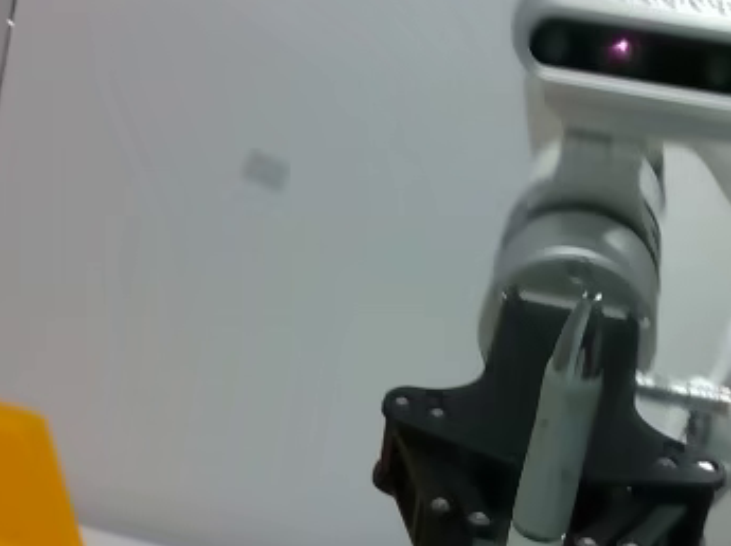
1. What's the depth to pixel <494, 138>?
Maybe 0.858 meters.
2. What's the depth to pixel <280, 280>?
Maybe 0.876 meters.
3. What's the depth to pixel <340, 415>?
Maybe 0.869 meters.
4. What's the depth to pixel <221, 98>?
Maybe 0.882 meters.
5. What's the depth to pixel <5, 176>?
Maybe 0.901 meters.
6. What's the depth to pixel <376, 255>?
Maybe 0.867 meters.
